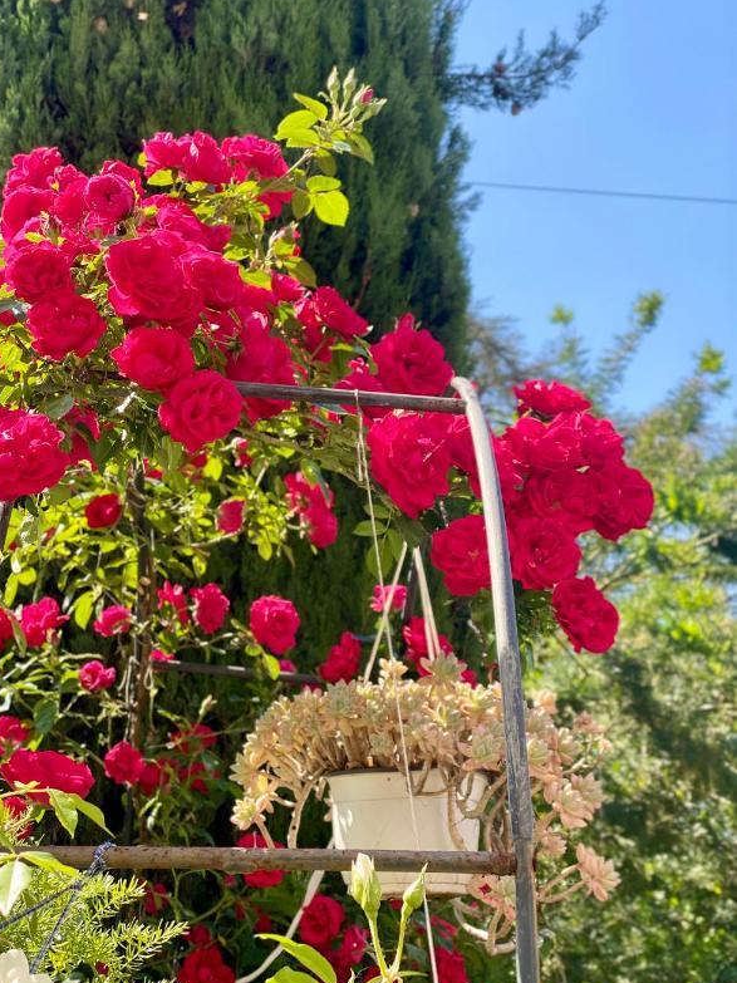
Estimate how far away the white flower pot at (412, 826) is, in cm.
142.2
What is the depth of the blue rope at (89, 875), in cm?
85.5
